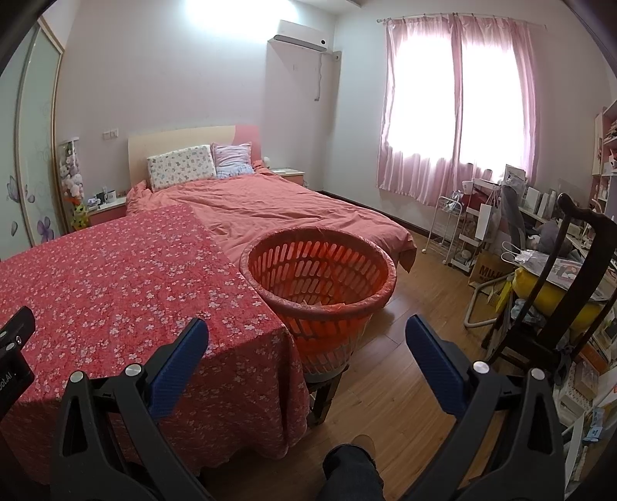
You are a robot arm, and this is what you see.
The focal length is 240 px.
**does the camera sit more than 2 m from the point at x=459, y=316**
no

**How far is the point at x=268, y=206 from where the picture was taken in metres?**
The depth of the point at x=268, y=206 is 1.45 m.

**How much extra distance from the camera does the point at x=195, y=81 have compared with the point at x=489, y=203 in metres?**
Taking the point at x=489, y=203 as the reference, the point at x=195, y=81 is farther away by 0.34 m.

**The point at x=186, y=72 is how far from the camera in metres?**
The depth of the point at x=186, y=72 is 1.65 m.

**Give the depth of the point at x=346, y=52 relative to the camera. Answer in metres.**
The point at x=346, y=52 sits 2.38 m from the camera.

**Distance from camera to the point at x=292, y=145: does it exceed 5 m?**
no

